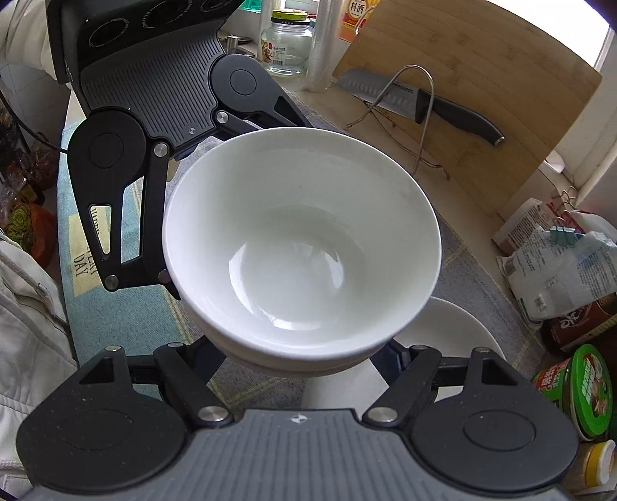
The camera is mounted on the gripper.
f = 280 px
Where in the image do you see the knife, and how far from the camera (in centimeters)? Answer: (424, 99), 29.8 cm
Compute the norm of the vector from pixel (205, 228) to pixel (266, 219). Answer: 3.3 cm
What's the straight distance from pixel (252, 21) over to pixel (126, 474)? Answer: 99.3 cm
